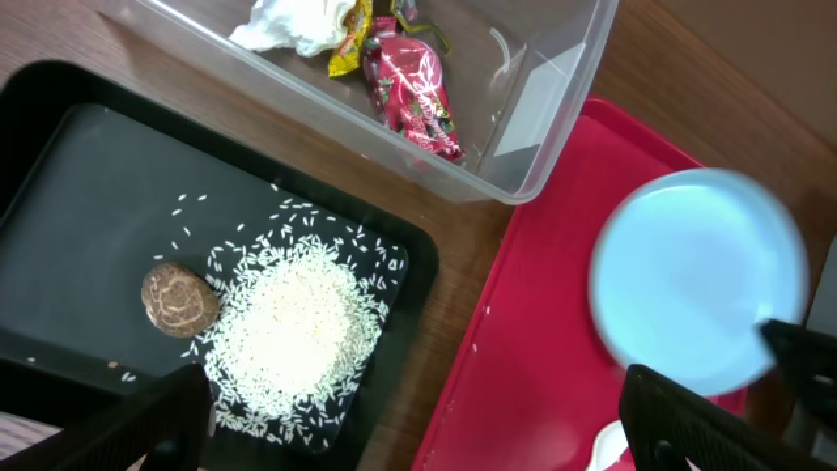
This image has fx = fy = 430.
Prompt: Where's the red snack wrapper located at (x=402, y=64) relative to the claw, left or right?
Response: Left

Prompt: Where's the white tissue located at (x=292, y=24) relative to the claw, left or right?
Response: Left

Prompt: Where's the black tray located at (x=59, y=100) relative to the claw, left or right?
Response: Left

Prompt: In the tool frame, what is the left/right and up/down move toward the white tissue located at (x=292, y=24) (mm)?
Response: 86 mm left; 76 mm up

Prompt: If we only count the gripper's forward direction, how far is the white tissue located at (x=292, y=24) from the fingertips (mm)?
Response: 249 mm

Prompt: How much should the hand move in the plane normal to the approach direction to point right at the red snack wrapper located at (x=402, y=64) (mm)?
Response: 12 mm left; 50 mm up

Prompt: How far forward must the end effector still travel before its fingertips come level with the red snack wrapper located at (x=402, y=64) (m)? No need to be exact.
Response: 0.25 m

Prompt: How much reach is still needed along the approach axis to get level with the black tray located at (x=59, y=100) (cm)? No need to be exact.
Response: 20 cm

